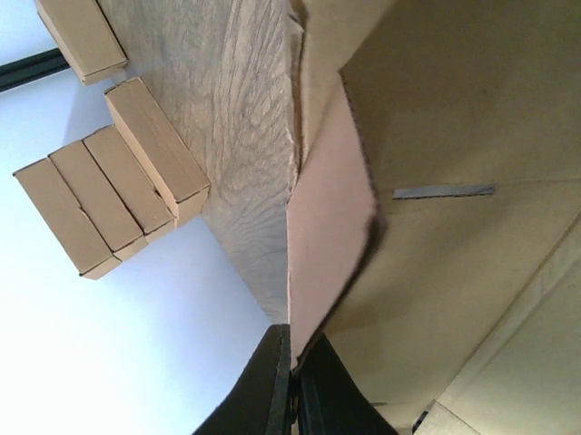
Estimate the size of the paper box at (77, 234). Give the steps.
True size ≈ 19.4 cm
Endpoints: (30, 166), (104, 274)
Size in the image = sqrt((104 - 30)^2 + (274 - 166)^2) = 131 px
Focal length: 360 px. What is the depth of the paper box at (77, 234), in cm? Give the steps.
Depth = focal length * true size / size in the image = 360 * 19.4 / 131 = 53.3 cm
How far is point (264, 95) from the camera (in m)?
0.241
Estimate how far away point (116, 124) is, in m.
0.538
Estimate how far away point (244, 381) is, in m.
0.063
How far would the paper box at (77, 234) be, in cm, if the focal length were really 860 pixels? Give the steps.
Depth = focal length * true size / size in the image = 860 * 19.4 / 131 = 127.4 cm
